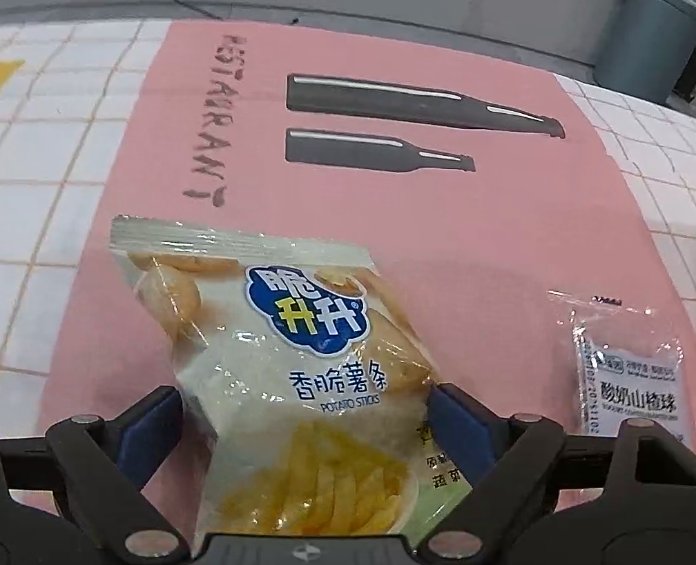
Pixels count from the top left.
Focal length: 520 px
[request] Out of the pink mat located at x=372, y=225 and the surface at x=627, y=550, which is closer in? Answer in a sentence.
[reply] When the pink mat located at x=372, y=225 and the surface at x=627, y=550 are compared by distance to the camera, the closer is the surface at x=627, y=550.
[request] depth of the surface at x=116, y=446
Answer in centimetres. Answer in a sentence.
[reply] From where the picture was taken, the surface at x=116, y=446 is about 9.3 cm away.
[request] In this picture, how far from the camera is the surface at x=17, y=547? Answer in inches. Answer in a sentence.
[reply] The range from the camera to the surface at x=17, y=547 is 1.9 in.
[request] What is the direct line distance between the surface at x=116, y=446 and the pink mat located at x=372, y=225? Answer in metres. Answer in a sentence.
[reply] The Euclidean distance from the surface at x=116, y=446 to the pink mat located at x=372, y=225 measures 0.147 m.
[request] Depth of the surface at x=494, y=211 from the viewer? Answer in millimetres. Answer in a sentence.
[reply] The estimated depth of the surface at x=494, y=211 from the camera is 238 mm.
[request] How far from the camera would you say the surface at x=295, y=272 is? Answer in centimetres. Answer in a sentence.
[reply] In this image, the depth of the surface at x=295, y=272 is roughly 14.1 cm.
